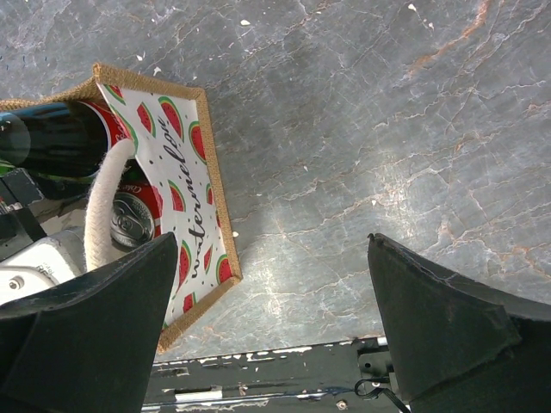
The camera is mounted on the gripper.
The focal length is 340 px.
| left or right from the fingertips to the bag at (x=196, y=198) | left |
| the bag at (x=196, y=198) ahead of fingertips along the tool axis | 0.13 metres |
